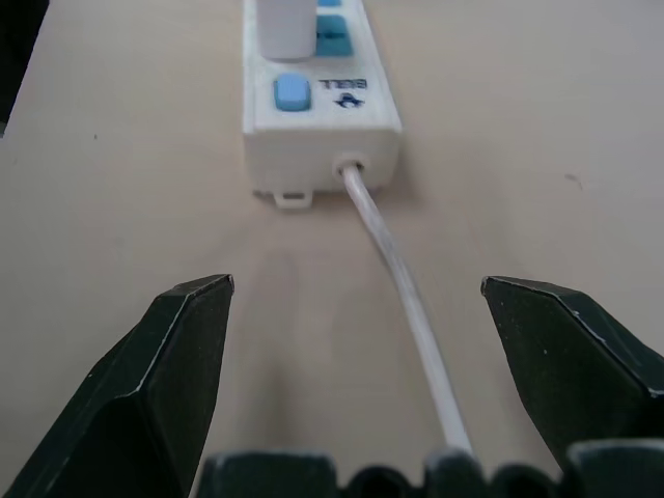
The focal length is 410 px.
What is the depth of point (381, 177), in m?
0.155
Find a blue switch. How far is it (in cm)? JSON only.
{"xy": [292, 85], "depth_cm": 14.5}
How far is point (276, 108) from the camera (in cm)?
14.1
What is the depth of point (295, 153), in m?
0.142
